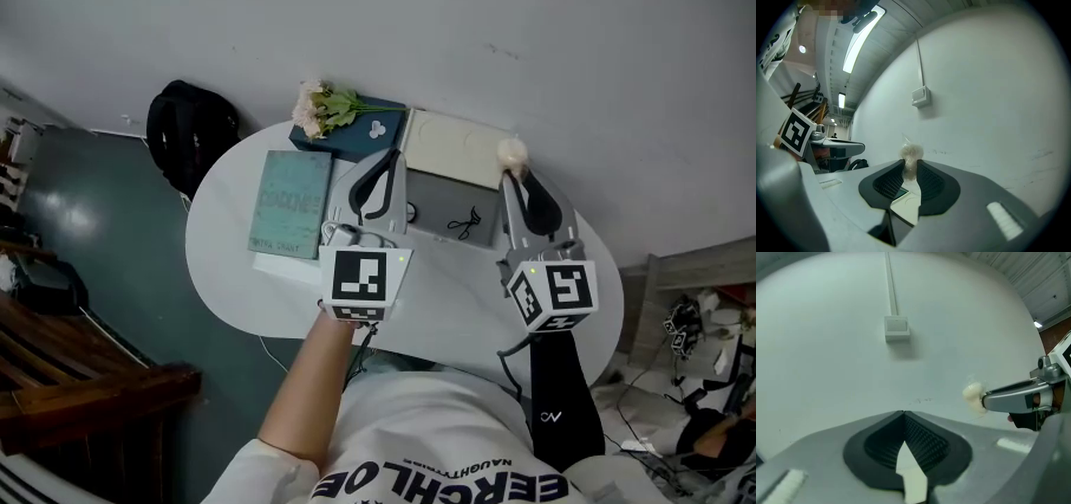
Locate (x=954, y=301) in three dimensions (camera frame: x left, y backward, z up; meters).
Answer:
(-0.230, -0.460, 0.398)

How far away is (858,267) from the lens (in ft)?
1.096

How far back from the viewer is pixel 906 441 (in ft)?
0.361

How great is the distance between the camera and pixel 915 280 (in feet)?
1.353

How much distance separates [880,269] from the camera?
1.202ft

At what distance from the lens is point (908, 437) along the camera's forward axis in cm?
10.6

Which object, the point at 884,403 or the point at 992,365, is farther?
the point at 992,365

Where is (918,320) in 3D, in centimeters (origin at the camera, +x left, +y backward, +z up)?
(-2.5, -39.0, 23.3)

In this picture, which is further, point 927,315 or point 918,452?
point 927,315

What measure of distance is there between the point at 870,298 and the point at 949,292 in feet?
1.432

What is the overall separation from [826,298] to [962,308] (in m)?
0.683

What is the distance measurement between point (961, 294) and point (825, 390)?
2.681ft

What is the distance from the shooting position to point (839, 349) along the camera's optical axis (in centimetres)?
30.0

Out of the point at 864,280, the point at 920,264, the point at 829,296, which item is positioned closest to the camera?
the point at 829,296

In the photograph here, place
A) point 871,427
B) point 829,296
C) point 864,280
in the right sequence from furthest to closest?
point 864,280 → point 829,296 → point 871,427

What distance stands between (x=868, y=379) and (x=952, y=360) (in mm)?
321

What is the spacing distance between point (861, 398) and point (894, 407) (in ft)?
0.352

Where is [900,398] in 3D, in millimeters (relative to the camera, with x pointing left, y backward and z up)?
(41, -344, -68)

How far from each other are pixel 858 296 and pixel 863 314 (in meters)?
0.115

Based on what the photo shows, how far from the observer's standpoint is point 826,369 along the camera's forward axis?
0.934ft

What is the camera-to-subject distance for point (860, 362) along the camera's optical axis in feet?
1.043

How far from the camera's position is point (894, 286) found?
0.376 m

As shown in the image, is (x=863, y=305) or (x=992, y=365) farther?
(x=992, y=365)
